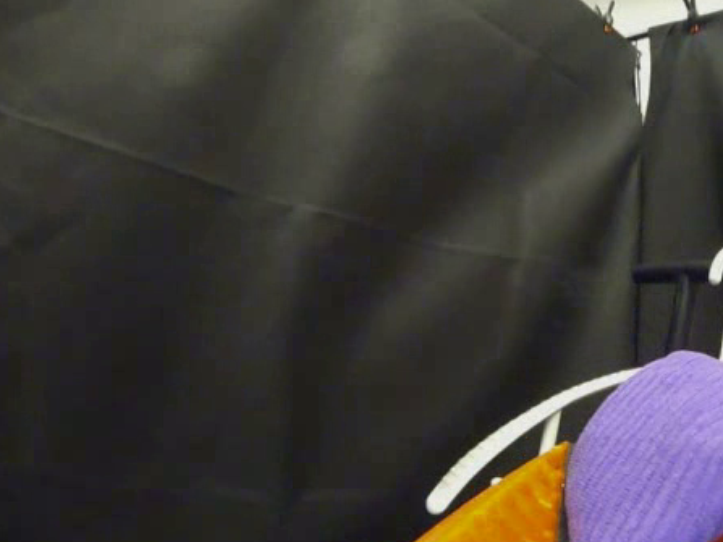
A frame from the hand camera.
Operator: Guess how far the spot at <702, 537> is from the lens.
Robot: 7.4 centimetres.
Operator: does the spot at <437, 295> sit further than 40 centimetres away from the lens
Yes or no?
Robot: Yes.
Operator: From the camera, how far is the spot at <479, 196>?
Robot: 67.3 centimetres.
Operator: Quick check: how far is the spot at <702, 537> from the spot at <437, 295>?
Robot: 56.3 centimetres.
Operator: Distance from the spot at <233, 350> to the spot at <602, 185>?
Robot: 64.7 centimetres.
Operator: How far are the spot at <479, 196> and the spot at <629, 503> from each other?
Robot: 62.2 centimetres.
Operator: Please report the distance between the lens and the spot at <602, 185>.
Robot: 78.3 centimetres.
